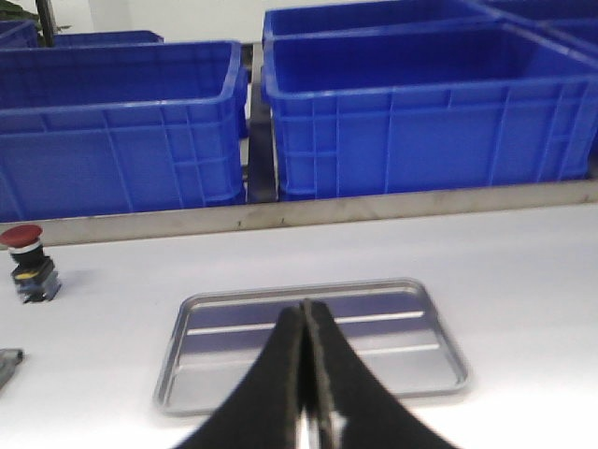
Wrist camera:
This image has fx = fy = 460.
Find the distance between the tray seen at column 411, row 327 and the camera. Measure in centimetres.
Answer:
39.1 cm
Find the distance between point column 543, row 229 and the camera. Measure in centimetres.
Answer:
53.2 cm
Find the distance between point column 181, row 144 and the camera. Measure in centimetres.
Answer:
51.2 cm
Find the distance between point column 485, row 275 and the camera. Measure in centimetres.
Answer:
45.8 cm
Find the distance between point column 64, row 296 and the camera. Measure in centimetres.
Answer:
48.4 cm
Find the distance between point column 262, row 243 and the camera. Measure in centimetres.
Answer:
53.6 cm
